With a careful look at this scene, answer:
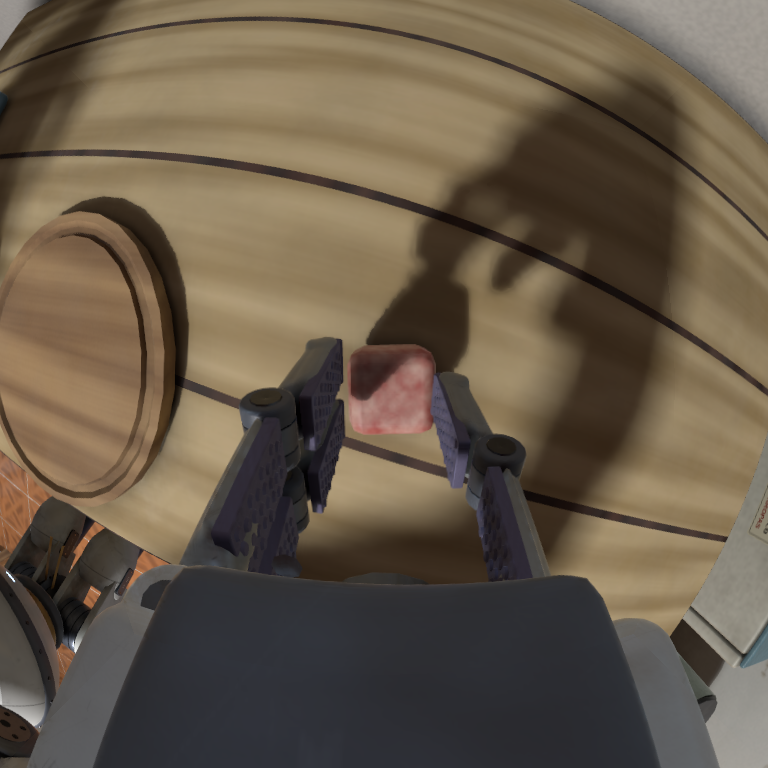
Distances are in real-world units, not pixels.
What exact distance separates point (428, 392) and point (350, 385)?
3.7 centimetres

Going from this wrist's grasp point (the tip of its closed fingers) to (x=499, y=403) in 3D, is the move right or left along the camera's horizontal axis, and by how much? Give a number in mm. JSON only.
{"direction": "right", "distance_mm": 70}

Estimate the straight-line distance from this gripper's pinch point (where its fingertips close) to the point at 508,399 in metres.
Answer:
0.116

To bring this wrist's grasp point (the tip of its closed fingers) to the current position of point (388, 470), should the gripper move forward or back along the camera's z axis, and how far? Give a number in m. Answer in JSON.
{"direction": "forward", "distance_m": 0.092}

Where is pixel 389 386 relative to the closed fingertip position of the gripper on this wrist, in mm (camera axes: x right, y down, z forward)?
(1, -10, 38)

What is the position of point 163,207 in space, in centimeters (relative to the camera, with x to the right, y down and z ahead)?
(-15.4, -12.4, 20.7)

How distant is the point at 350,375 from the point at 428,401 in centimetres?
3.9

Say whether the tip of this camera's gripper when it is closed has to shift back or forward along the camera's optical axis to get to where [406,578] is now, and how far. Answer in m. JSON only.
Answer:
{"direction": "back", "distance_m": 0.108}

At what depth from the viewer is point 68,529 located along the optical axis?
509 mm

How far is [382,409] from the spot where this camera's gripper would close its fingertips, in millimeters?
40

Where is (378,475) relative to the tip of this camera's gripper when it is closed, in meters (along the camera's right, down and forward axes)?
(-0.005, 0.046, 0.093)

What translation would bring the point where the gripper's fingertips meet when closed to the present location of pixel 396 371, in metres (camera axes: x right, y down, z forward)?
(0.004, -0.016, 0.037)

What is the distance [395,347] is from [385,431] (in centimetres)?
4.2

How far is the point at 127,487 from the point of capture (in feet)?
0.686

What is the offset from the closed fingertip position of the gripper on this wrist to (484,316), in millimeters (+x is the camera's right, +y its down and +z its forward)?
(59, -51, 83)

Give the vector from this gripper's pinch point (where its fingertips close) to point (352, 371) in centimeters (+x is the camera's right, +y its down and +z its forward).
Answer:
(-1.6, -1.7, 3.9)

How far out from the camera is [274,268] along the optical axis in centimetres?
21.2

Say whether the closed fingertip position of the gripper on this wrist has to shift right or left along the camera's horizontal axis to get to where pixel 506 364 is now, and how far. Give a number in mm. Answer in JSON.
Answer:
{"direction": "right", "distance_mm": 74}

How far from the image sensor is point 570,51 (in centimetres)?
19.1

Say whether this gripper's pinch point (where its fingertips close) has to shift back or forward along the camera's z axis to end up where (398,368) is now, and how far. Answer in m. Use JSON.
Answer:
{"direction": "forward", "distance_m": 0.037}
